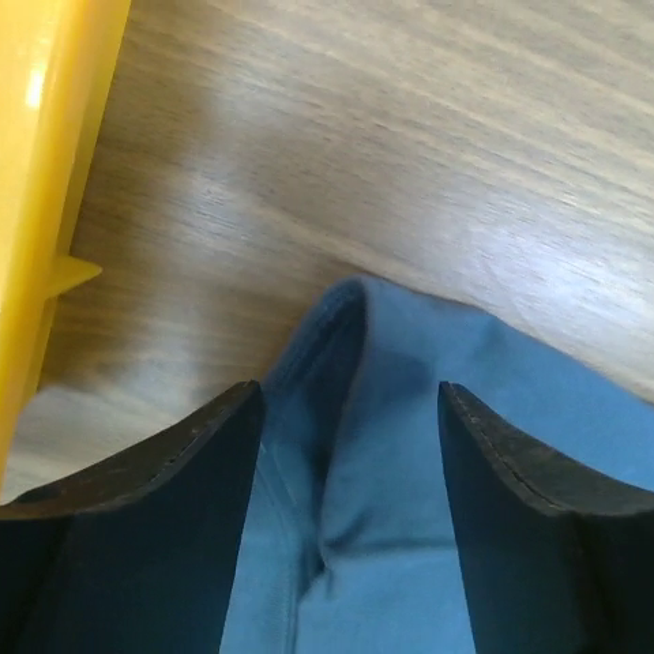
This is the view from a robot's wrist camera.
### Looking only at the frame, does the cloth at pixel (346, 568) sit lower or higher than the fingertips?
Lower

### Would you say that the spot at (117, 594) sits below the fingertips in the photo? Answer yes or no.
Yes

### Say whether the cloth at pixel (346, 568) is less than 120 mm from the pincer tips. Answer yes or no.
Yes

